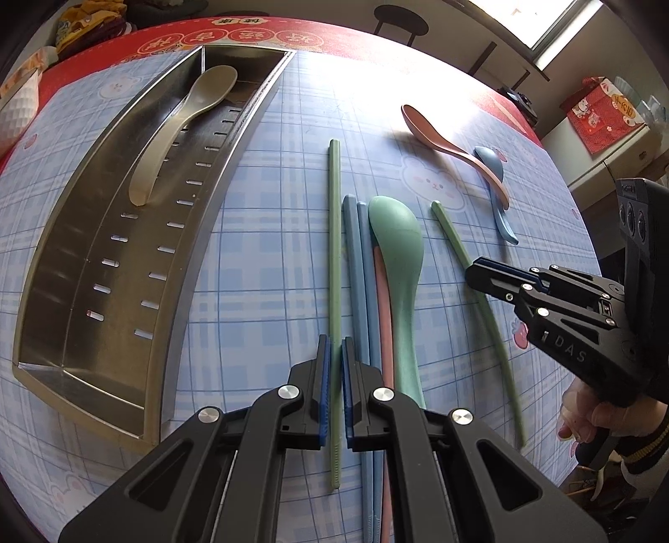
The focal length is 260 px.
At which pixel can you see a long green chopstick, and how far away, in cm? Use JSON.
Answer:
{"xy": [335, 234], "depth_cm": 15.0}

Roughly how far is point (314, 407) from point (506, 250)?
0.223m

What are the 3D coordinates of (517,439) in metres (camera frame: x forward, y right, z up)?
(0.142, 0.155, -0.136)

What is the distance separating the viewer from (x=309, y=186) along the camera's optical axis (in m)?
0.160

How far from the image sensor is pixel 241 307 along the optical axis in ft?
0.408

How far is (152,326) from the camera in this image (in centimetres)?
10.6

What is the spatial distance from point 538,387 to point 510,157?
317mm

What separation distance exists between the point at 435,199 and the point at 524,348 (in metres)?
0.152

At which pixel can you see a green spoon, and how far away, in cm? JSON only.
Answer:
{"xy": [397, 251], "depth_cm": 14.3}

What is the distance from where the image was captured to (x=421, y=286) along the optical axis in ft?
0.520

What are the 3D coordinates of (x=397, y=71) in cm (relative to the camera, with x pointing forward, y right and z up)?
(27.8, 9.6, 30.3)

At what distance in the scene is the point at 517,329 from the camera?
0.175 m

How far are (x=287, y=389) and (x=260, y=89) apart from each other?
0.166 m

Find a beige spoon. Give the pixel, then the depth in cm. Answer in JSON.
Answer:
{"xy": [184, 121], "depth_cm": 13.1}

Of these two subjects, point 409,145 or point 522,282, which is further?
point 409,145

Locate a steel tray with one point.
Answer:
[63,259]

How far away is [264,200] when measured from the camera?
0.148 metres

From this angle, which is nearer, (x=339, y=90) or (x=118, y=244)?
(x=118, y=244)

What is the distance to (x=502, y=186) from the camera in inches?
8.13

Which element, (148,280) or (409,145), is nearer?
(148,280)

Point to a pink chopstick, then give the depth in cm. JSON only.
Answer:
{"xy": [385, 318], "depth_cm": 13.8}

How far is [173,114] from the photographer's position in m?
0.151
